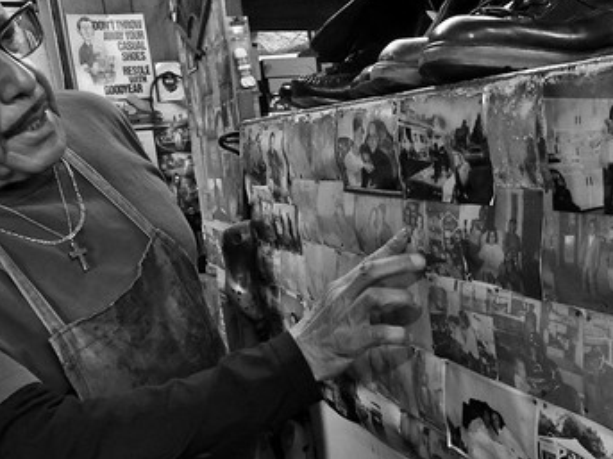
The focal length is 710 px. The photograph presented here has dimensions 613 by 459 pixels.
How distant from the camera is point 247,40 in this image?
2.00 metres

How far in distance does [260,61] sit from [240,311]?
0.71 m

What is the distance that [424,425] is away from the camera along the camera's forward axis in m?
0.97

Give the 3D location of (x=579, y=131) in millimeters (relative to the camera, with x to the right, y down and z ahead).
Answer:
(237, -85, 593)

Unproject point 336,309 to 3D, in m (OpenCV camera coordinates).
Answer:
(0.04, 0.11, 0.93)

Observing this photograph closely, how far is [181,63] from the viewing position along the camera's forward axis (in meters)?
3.08

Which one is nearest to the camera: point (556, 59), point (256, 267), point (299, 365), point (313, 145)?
point (556, 59)

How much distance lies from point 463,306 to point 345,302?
18 cm

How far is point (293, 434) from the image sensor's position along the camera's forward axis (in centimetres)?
167

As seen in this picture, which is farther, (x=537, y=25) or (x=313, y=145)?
(x=313, y=145)

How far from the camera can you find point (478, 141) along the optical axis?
74cm

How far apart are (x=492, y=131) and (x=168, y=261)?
0.77 meters

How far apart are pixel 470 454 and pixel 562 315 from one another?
0.97 ft

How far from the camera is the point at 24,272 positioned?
1.17 metres

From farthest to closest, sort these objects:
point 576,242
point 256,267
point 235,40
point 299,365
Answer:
point 235,40 → point 256,267 → point 299,365 → point 576,242

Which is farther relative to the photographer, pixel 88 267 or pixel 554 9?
pixel 88 267

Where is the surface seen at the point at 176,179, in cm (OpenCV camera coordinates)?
(-53, -20, 323)

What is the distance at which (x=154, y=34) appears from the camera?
3.21 meters

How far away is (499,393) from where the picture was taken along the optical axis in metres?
0.77

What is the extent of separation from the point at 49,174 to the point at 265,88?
0.85 metres

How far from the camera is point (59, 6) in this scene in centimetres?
312

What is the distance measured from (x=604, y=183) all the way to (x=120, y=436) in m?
0.69

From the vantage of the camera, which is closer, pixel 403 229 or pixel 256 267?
pixel 403 229
